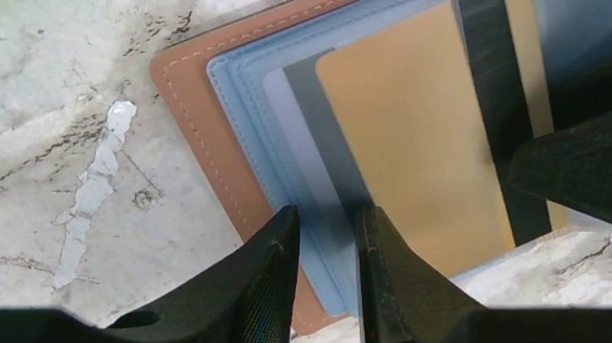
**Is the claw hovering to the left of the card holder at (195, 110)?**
no

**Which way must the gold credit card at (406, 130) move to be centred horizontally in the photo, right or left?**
left

